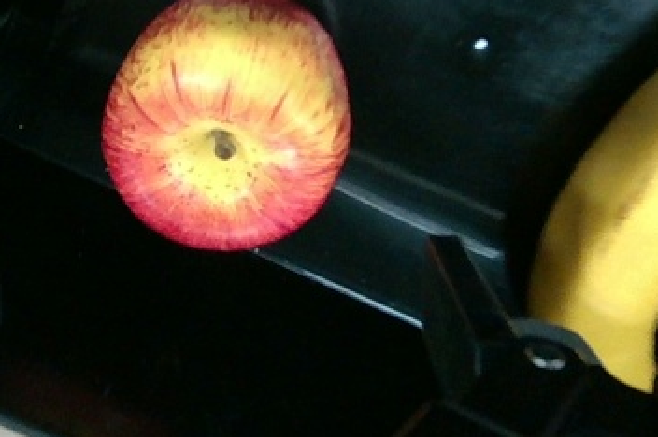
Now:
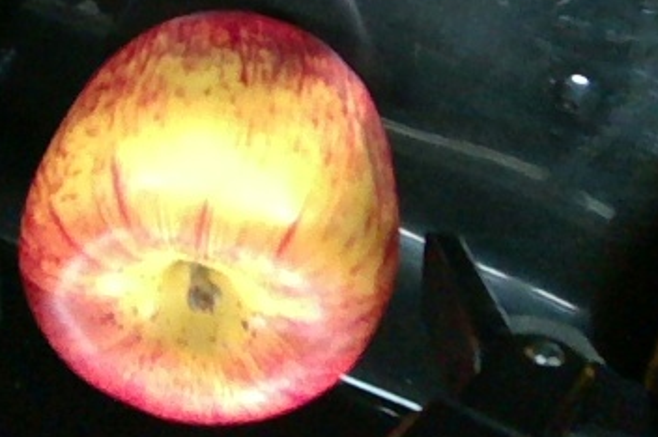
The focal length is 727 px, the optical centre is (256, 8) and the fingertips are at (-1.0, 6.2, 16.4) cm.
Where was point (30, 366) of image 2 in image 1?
[82, 243]
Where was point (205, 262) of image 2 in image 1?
[226, 127]
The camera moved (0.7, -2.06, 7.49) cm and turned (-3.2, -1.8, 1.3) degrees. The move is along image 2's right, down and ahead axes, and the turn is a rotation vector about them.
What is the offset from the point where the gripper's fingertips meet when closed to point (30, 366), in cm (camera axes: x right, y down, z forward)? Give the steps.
Same point in image 1: (82, 243)
Lens distortion: small
Without the rotation = (82, 243) rotated by (3.2, 1.8, -1.3) degrees = (113, 201)
Disparity in y = 201 - 366 = -165 px
Pixels from centre = 201 - 8 = 193 px
Depth = (focal length × move down - pixels from centre × move ahead) / disparity = (727 × (-2.06) - 193 × 7.49) / (-165) = (-1497.62 - 1445.57) / (-165) = -2943.19 / (-165) = 17.8 cm
Right of the camera = (x - centre x) × depth / focal length = (30 - 256) × 17.8 / 727 = -5.5 cm
Down from the camera = (y - centre y) × depth / focal length = (366 - 8) × 17.8 / 727 = 8.8 cm
Offset = (right, down, depth) - fingertips = (-5.5, 8.8, 17.8) - (-1.0, 6.2, 16.4) = (-4.5, 2.6, 1.4) cm
Would the fingertips close on that exact spot? no
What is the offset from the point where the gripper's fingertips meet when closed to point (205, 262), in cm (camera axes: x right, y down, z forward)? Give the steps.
Same point in image 1: (226, 127)
Lens distortion: small
Without the rotation = (226, 127) rotated by (3.2, 1.8, -1.3) degrees = (251, 86)
Disparity in y = 86 - 262 = -176 px
Pixels from centre = 86 - 8 = 78 px
Depth = (focal length × move down - pixels from centre × move ahead) / disparity = (727 × (-2.06) - 78 × 7.49) / (-176) = (-1497.62 - 584.22) / (-176) = -2081.84 / (-176) = 11.8 cm
Right of the camera = (x - centre x) × depth / focal length = (205 - 256) × 11.8 / 727 = -0.8 cm
Down from the camera = (y - centre y) × depth / focal length = (262 - 8) × 11.8 / 727 = 4.1 cm
Offset = (right, down, depth) - fingertips = (-0.8, 4.1, 11.8) - (-1.0, 6.2, 16.4) = (0.2, -2.1, -4.6) cm
Would the fingertips close on that exact spot? no
